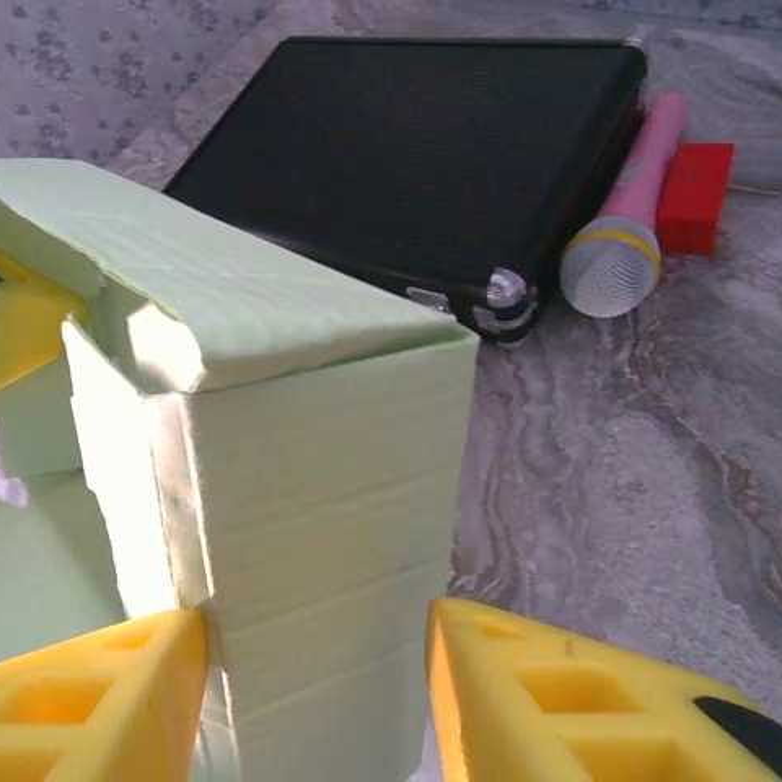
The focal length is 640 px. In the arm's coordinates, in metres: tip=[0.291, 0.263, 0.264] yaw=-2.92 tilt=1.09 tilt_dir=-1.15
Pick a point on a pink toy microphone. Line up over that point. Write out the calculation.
Pink toy microphone: pixel (610, 264)
Spot straight below the gripper: (314, 632)
Gap right in the image ≈ 0.101 m
Gap up in the image ≈ 0.221 m
Image right, in the arm's axes = (cos(yaw), sin(yaw)) = (cos(-2.92), sin(-2.92)) = (-0.976, -0.220)
Image up, in the arm's axes = (-sin(yaw), cos(yaw)) = (0.220, -0.976)
Move = gap right × image right + gap up × image up = 0.101 × (-0.976, -0.220) + 0.221 × (0.220, -0.976) = (-0.050, -0.238) m
New position = tip + move = (0.291, 0.263) + (-0.050, -0.238) = (0.241, 0.025) m
Length of the move = √((-0.050)² + (-0.238)²) = 0.243 m
Lined up before the move (within 0.02 m)? 0.243 ≥ 0.02, so no
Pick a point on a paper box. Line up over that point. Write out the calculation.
Paper box: pixel (269, 406)
Spot straight below the gripper: (314, 632)
Gap right in the image ≈ 0.006 m (measured in the arm's xy plane; from this camera angle, the point appears left of the landing spot)
Gap up in the image ≈ 0.018 m
Image right, in the arm's axes = (cos(yaw), sin(yaw)) = (cos(-2.92), sin(-2.92)) = (-0.976, -0.220)
Image up, in the arm's axes = (-sin(yaw), cos(yaw)) = (0.220, -0.976)
Move = gap right × image right + gap up × image up = 0.006 × (-0.976, -0.220) + 0.018 × (0.220, -0.976) = (-0.002, -0.019) m
New position = tip + move = (0.291, 0.263) + (-0.002, -0.019) = (0.289, 0.244) m
Length of the move = √((-0.002)² + (-0.019)²) = 0.019 m
Lined up before the move (within 0.02 m)? 0.019 < 0.02, so yes
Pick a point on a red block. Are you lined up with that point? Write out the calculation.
Red block: pixel (698, 175)
Spot straight below the gripper: (314, 632)
Gap right in the image ≈ 0.165 m
Gap up in the image ≈ 0.283 m
Image right, in the arm's axes = (cos(yaw), sin(yaw)) = (cos(-2.92), sin(-2.92)) = (-0.976, -0.220)
Image up, in the arm's axes = (-sin(yaw), cos(yaw)) = (0.220, -0.976)
Move = gap right × image right + gap up × image up = 0.165 × (-0.976, -0.220) + 0.283 × (0.220, -0.976) = (-0.099, -0.313) m
New position = tip + move = (0.291, 0.263) + (-0.099, -0.313) = (0.192, -0.050) m
Length of the move = √((-0.099)² + (-0.313)²) = 0.328 m
Lined up (within 0.02 m)? 0.328 ≥ 0.02, so no
